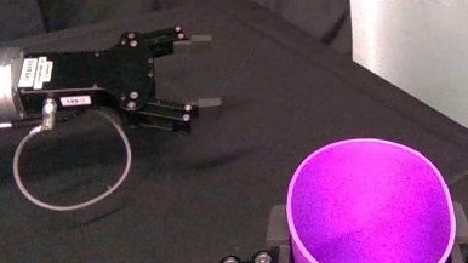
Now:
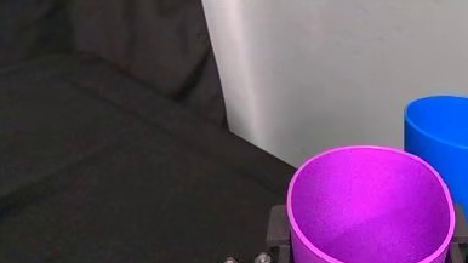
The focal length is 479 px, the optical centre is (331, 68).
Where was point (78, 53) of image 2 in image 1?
[243, 1]
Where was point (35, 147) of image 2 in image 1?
[227, 68]
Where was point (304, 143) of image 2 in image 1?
hidden
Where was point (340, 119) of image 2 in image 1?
[459, 89]
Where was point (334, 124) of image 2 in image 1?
[452, 93]
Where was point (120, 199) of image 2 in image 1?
[301, 115]
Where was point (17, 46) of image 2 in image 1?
out of view
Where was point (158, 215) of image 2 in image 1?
[333, 131]
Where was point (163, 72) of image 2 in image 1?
[306, 26]
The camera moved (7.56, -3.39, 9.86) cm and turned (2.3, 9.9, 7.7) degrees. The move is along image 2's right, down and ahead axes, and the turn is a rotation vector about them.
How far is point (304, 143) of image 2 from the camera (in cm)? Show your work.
In image 1: hidden, so can't triangulate
Depth ≈ 94.2 cm
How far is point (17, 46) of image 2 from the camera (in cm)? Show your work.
In image 1: out of view, so can't triangulate
Depth ≈ 72.2 cm
